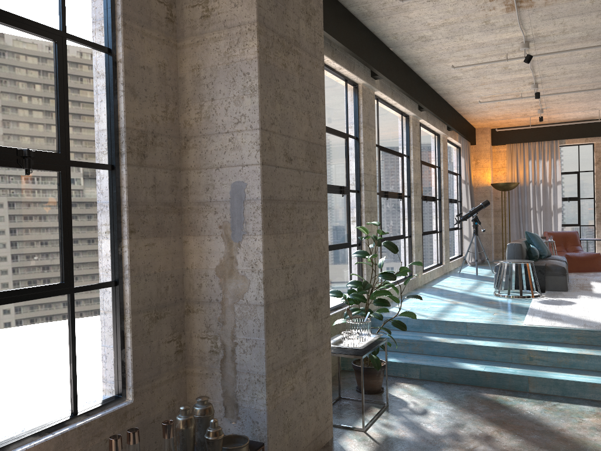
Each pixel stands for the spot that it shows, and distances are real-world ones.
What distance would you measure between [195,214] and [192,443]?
129cm

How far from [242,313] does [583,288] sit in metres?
6.46

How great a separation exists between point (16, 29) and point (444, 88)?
7332mm

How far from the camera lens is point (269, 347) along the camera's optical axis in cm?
299

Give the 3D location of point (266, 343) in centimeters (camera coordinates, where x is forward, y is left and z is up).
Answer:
(296, 19, -67)

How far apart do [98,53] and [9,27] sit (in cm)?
49

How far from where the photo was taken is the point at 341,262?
5656mm

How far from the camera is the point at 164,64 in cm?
308

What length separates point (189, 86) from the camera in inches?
124

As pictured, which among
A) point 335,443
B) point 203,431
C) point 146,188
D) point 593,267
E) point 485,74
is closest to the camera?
point 203,431

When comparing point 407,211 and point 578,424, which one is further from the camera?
point 407,211

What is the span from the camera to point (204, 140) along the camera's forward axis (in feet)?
10.2

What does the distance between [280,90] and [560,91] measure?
7.51 m

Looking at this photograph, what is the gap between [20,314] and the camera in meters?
2.32

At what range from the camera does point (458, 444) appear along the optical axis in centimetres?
360

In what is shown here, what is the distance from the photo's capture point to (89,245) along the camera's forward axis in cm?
266

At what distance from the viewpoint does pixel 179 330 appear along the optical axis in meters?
3.17

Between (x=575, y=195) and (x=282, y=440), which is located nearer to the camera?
(x=282, y=440)

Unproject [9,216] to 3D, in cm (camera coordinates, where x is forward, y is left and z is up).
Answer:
(228, 128, 4)

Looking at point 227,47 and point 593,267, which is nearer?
point 227,47

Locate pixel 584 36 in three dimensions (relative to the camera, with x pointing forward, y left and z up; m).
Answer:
(6.17, -3.37, 2.24)

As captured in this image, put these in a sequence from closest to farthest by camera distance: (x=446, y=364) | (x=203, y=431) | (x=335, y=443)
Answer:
(x=203, y=431) < (x=335, y=443) < (x=446, y=364)

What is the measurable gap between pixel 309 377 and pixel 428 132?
272 inches
